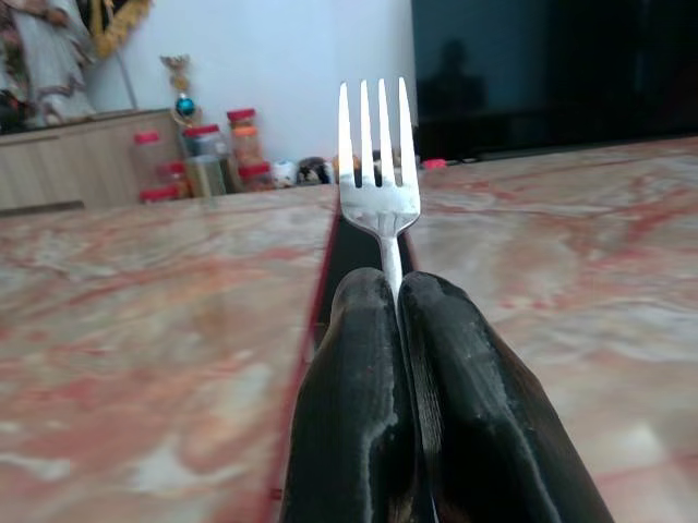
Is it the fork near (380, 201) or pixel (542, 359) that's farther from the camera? pixel (542, 359)
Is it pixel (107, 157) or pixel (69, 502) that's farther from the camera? pixel (107, 157)
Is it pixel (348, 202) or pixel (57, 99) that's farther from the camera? pixel (57, 99)
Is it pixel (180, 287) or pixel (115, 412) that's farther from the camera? pixel (180, 287)
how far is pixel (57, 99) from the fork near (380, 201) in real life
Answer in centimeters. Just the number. 150.9
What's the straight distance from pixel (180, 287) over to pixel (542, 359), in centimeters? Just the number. 36.8
